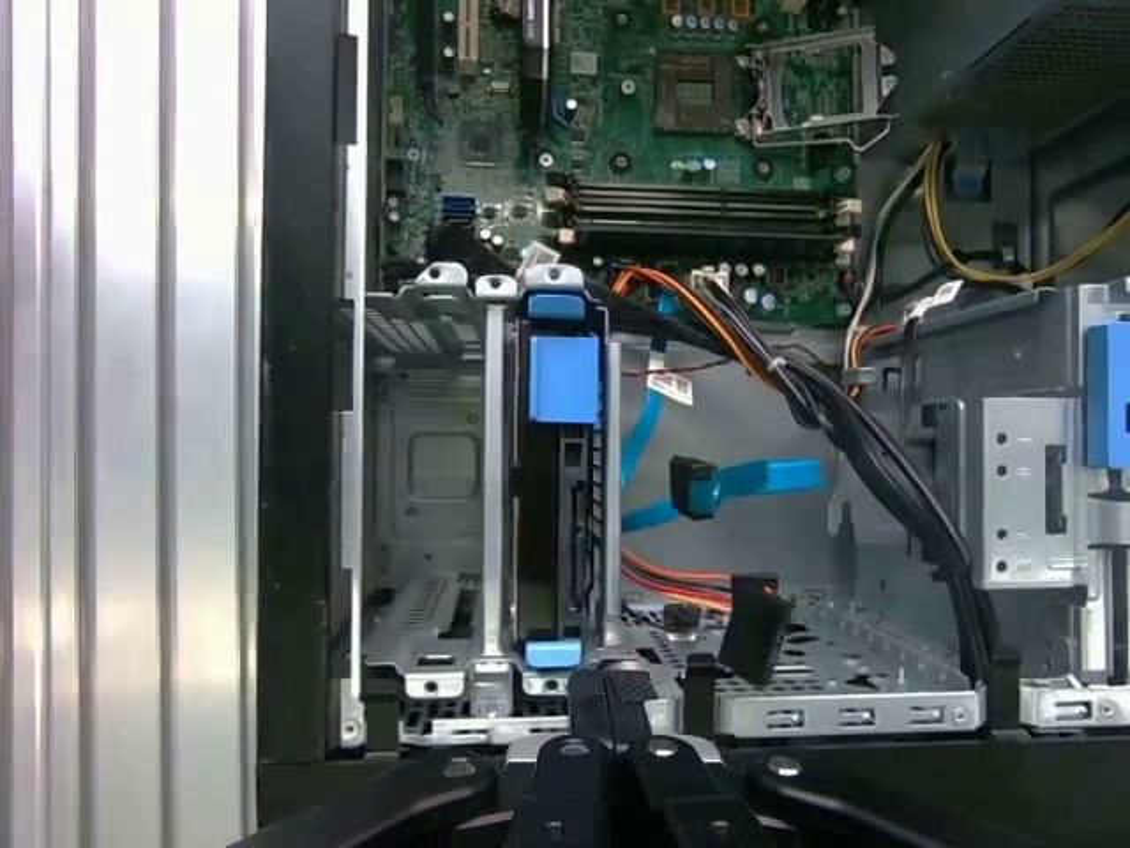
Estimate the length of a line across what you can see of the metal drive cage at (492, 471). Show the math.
Actual span: about 13.2 cm
Endpoints: (491, 721), (493, 276)
Span in pixels = sqrt((493 - 491)^2 + (721 - 276)^2) = 445 px
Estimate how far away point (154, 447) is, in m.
0.36
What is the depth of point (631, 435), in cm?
30.5
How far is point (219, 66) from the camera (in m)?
0.36
